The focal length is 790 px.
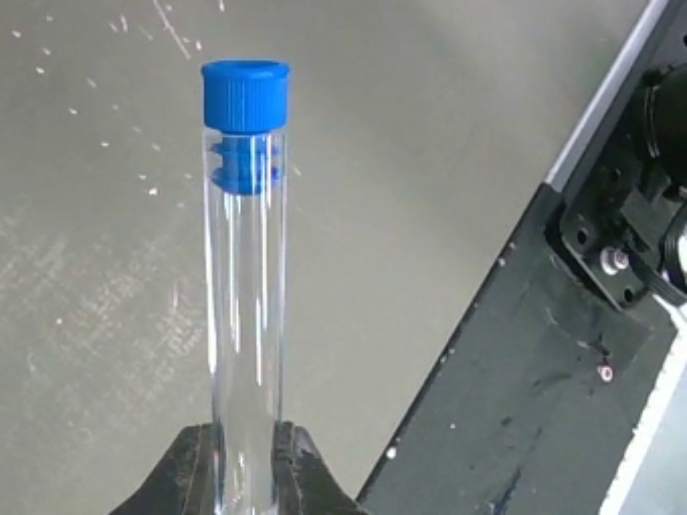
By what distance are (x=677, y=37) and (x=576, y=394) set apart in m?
0.200

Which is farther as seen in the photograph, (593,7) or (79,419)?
(593,7)

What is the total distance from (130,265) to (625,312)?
25.2 centimetres

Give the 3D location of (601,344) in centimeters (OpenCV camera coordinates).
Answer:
(12.0, 4.2, 38.7)

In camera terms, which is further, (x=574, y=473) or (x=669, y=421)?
(x=669, y=421)

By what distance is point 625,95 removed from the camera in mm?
415

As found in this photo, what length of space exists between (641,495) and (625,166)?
159mm

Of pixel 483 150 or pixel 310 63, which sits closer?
pixel 310 63

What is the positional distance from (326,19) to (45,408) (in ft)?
0.604

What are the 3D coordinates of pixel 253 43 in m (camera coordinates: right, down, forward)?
(-0.034, -0.078, 0.297)

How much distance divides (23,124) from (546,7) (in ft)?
0.853

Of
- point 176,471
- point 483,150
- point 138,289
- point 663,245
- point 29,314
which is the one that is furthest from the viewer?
point 663,245

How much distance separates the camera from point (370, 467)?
0.303 m

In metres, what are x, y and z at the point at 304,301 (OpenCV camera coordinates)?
(-0.015, 0.017, 0.295)

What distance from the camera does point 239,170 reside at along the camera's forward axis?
11.9 centimetres

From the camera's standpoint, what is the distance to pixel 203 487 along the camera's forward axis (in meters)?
0.107

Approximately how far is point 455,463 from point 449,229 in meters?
0.098

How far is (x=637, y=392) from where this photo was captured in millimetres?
400

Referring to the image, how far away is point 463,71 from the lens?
361 mm

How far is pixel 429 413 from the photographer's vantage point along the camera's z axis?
12.70 inches

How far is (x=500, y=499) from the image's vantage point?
337 millimetres

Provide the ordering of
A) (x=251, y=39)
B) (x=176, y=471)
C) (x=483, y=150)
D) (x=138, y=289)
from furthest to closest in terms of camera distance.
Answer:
(x=483, y=150), (x=251, y=39), (x=138, y=289), (x=176, y=471)

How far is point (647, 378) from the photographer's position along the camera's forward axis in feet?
1.331
